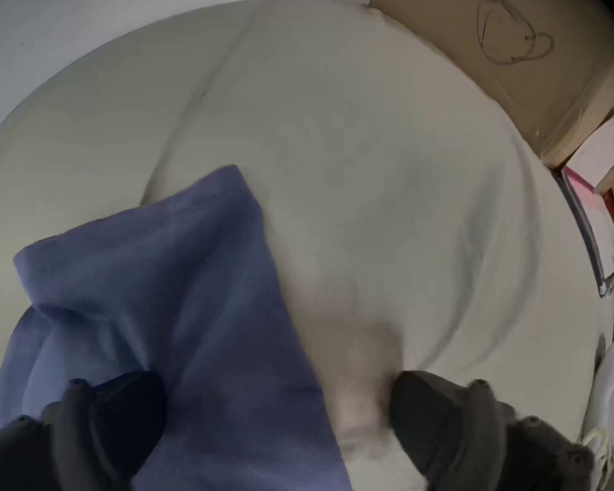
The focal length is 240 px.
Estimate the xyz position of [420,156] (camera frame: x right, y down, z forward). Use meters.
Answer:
(0.072, -0.056, 0.132)

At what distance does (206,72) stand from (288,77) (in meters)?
0.073

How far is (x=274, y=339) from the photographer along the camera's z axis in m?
0.082

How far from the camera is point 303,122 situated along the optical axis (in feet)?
0.433

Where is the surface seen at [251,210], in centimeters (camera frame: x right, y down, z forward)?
(-2.4, -1.6, 10.2)

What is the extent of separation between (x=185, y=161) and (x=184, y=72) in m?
0.128

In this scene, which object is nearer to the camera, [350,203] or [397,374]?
[397,374]

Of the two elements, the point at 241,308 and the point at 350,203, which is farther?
the point at 350,203

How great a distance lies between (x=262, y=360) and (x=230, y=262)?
0.041 metres

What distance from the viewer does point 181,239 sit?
90mm

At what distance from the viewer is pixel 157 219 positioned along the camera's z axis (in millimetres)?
91

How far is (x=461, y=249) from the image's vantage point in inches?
4.32

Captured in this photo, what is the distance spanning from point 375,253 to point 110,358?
12.7cm

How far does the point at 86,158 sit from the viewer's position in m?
0.114

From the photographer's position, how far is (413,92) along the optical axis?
16.8 centimetres

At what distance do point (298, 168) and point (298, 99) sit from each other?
6.5cm

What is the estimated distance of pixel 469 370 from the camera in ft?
0.282

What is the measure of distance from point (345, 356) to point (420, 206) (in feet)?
0.274

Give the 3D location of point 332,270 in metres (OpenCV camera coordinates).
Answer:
(0.011, 0.010, 0.097)

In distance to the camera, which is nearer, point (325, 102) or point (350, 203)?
point (350, 203)

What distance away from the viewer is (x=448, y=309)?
0.096 meters
